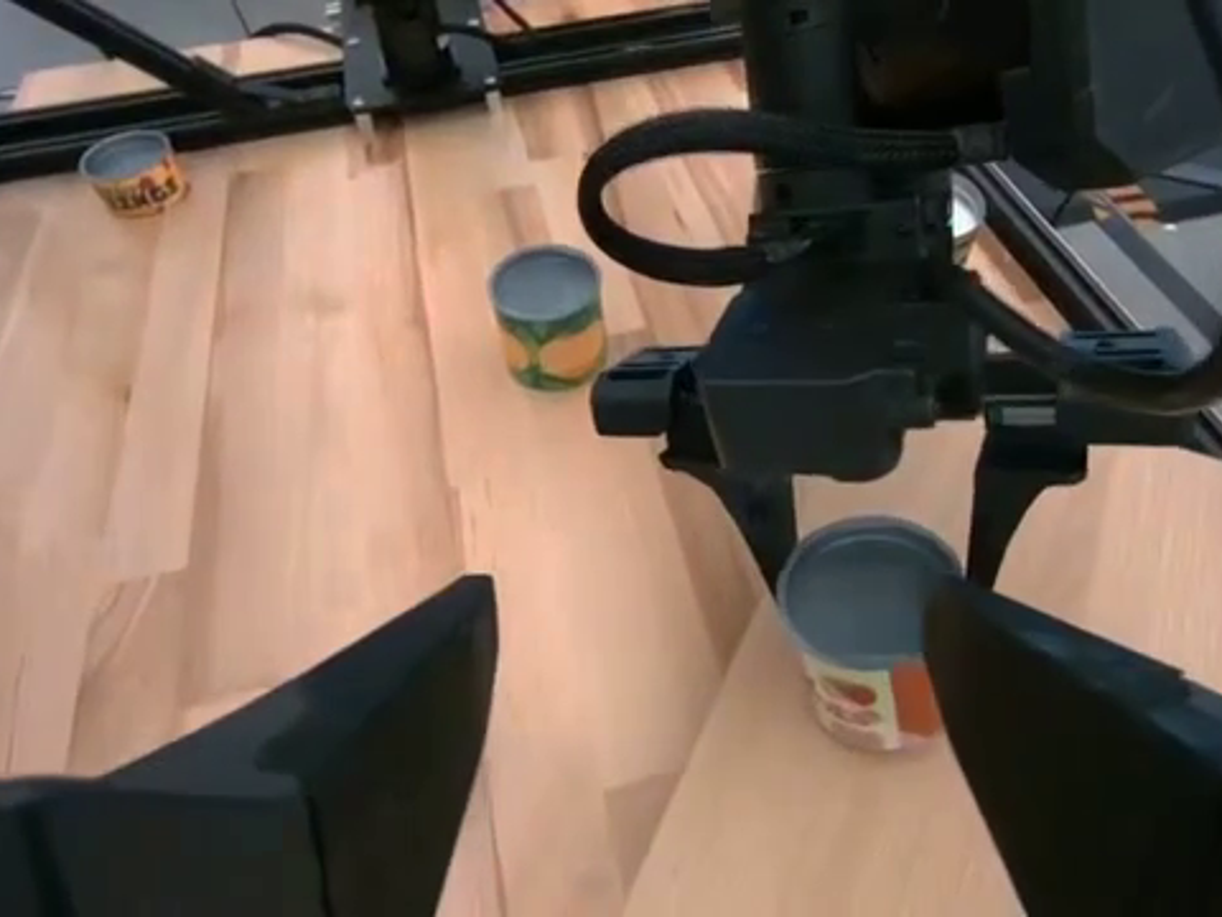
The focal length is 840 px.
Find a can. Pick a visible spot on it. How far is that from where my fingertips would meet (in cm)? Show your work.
Where the fingertips would meet: pixel (724, 607), depth ≈ 10.9 cm
Can: pixel (869, 632), depth ≈ 28.9 cm
Ahead = object depth − fingertip depth = 28.9 − 10.9 = 18.0 cm
Right of the fingertips ≈ 6.8 cm
Down from the fingertips ≈ 4.0 cm
Distance = √(ahead² + right² + down²) = √(18.0² + 6.8² + 4.0²) = 19.7 cm
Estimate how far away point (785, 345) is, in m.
0.219
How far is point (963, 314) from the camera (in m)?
0.224
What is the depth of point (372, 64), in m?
0.690
